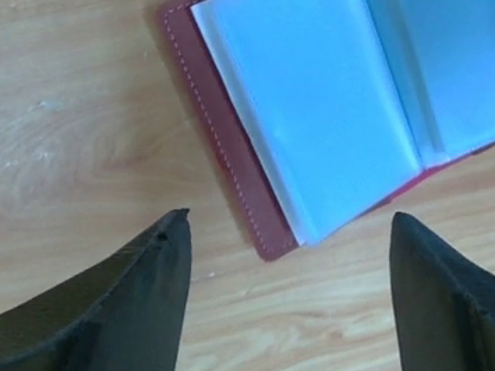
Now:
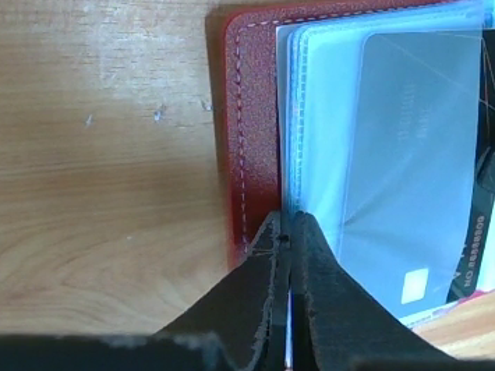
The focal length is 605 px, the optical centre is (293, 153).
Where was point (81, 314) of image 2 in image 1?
[170, 173]
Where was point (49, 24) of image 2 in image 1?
[112, 5]
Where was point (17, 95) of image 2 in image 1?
[105, 47]
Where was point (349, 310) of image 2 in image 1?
on the gripper
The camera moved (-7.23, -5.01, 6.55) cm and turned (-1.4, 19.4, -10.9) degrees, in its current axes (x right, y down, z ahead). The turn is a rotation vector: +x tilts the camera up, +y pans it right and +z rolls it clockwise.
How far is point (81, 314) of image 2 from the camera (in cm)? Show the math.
Match in image 1: (170, 173)
Lens distortion: small
With the camera's turn undone = (170, 173) rotated by (1.4, -19.4, 10.9) degrees = (-68, 111)
Disparity in y = 111 - 314 = -203 px
Pixels from centre = 111 - 153 = -42 px
Depth = (focal length · move down - pixels from centre · move ahead) / disparity = (605 · (-5.01) - (-42) · 6.55) / (-203) = (-3031.05 - (-275.1)) / (-203) = -2755.95 / (-203) = 13.6 cm
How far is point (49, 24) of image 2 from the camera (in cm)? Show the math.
Match in image 1: (112, 5)
Lens distortion: small
With the camera's turn undone = (112, 5) rotated by (1.4, -19.4, 10.9) degrees = (-106, -97)
Disparity in x = -106 - 49 = -155 px
Pixels from centre = -106 - 293 = -399 px
Depth = (focal length · move right - pixels from centre · move ahead) / disparity = (605 · (-7.23) - (-399) · 6.55) / (-155) = (-4374.15 - (-2613.45)) / (-155) = -1760.7 / (-155) = 11.4 cm
